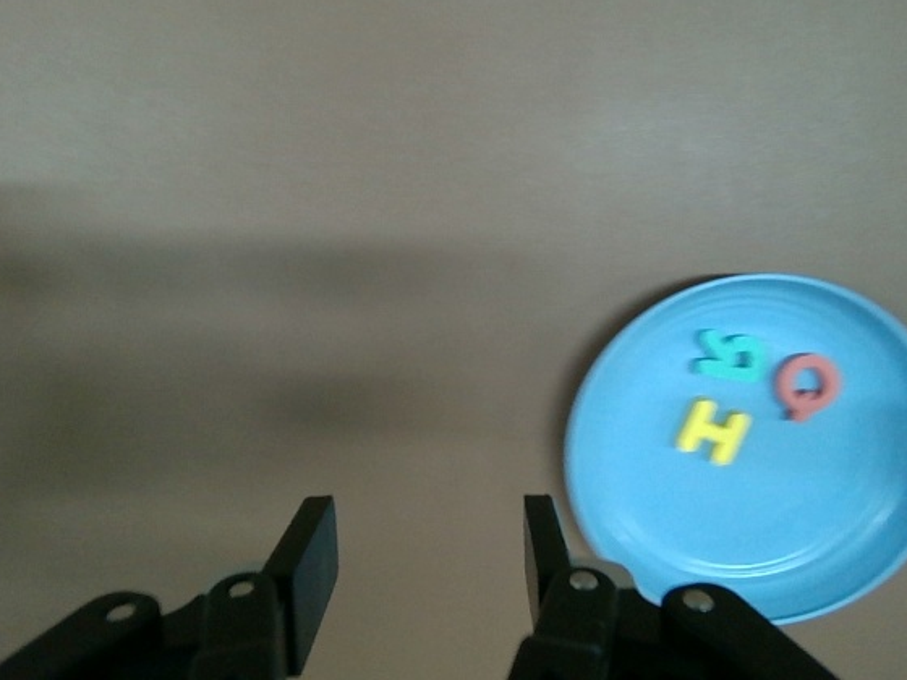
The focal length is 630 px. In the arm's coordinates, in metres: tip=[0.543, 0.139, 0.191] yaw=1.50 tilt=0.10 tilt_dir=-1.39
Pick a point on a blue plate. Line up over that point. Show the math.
Blue plate: pixel (760, 433)
Where the gripper would land: (480, 350)
Offset right in the picture ≈ 0.157 m
Offset up in the picture ≈ -0.045 m
Picture right, in the arm's axes = (cos(yaw), sin(yaw)) = (cos(1.50), sin(1.50)) = (0.071, 0.997)
Picture up, in the arm's axes = (-sin(yaw), cos(yaw)) = (-0.997, 0.071)
Move = offset right · picture right + offset up · picture up = 0.157 · (0.071, 0.997) + (-0.045) · (-0.997, 0.071) = (0.056, 0.153) m
Target = tip + move = (0.543, 0.139) + (0.056, 0.153) = (0.599, 0.292) m
Length of the move = √(0.056² + 0.153²) = 0.163 m
Lined up already (within 0.02 m)? 0.163 ≥ 0.02, so no
